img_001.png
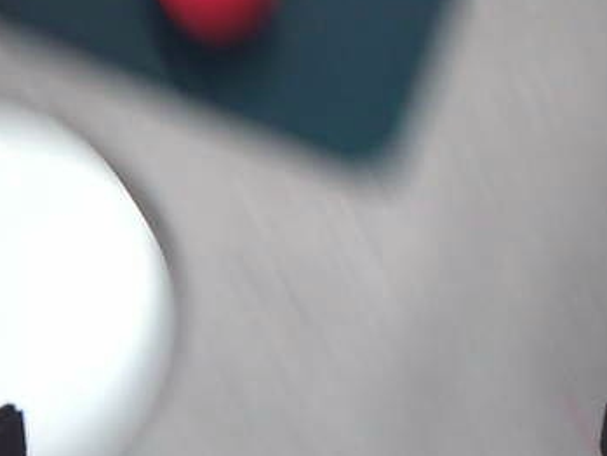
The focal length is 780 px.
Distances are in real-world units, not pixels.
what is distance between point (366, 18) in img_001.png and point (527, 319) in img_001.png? Close to 203 mm.
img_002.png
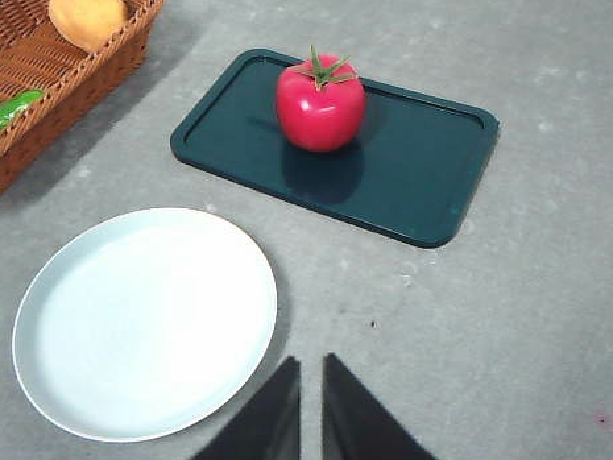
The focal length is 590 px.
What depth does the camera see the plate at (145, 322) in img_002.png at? Maybe 432 mm.
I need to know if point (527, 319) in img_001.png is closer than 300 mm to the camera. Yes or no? No.
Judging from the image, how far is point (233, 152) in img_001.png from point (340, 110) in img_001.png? Around 66 mm.
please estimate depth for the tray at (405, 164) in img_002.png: I'd say 510 mm.
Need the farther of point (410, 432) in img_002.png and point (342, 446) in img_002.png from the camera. Point (410, 432) in img_002.png, I'd say.
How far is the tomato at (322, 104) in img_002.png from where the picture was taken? Looks like 471 mm.
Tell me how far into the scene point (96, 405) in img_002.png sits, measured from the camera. The camera is 397 mm from point (96, 405) in img_002.png.
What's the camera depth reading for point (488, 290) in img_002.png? About 440 mm from the camera.
